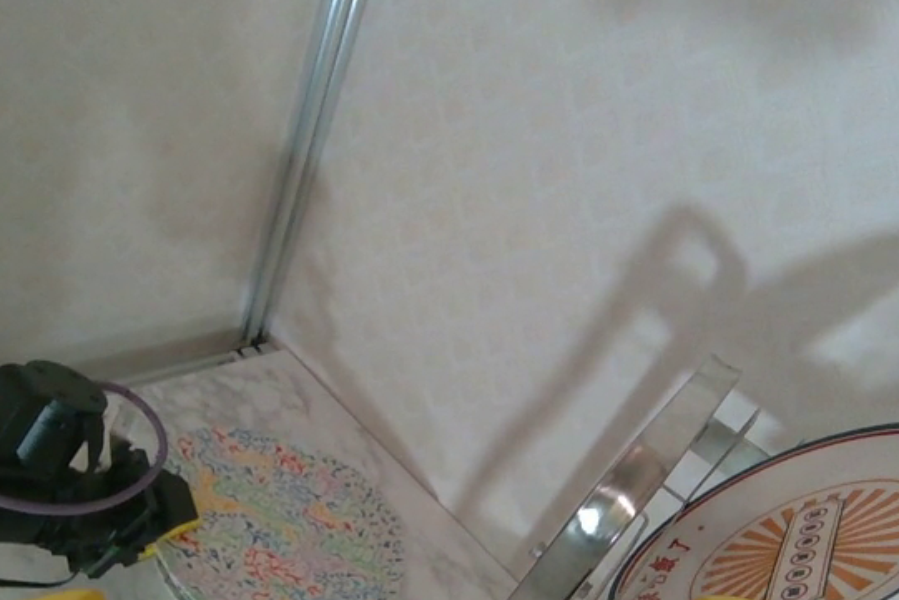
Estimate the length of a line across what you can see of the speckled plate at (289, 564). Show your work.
Real span: about 21.7 cm
Edges: (192, 531), (403, 556)
Span in pixels = sqrt((403 - 192)^2 + (556 - 531)^2) = 212 px
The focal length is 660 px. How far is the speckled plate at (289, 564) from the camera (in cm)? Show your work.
Distance = focal length * real span / span in pixels = 660 * 21.7 / 212 = 67.6 cm
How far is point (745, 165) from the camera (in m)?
0.48
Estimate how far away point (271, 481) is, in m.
0.71
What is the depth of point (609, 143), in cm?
54.8
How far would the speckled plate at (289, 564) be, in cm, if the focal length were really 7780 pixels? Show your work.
Distance = focal length * real span / span in pixels = 7780 * 21.7 / 212 = 796.3 cm
